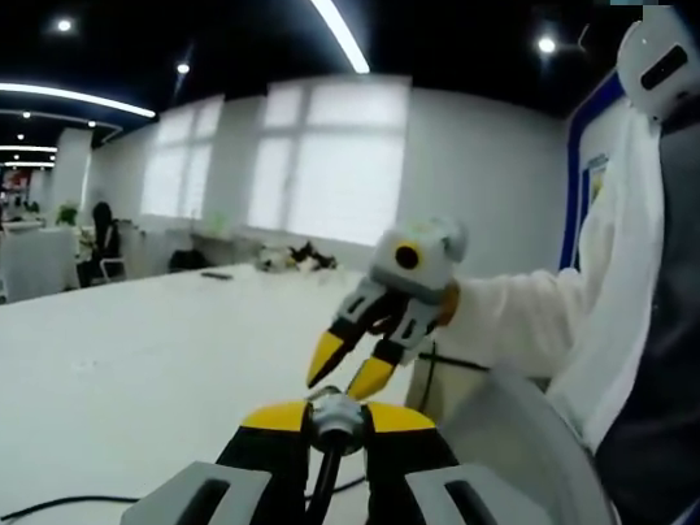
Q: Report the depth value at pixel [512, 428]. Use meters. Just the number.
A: 0.20
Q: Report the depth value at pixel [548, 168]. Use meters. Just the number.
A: 1.97
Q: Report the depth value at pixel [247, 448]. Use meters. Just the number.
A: 0.06
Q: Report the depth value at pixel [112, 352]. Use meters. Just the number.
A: 0.43
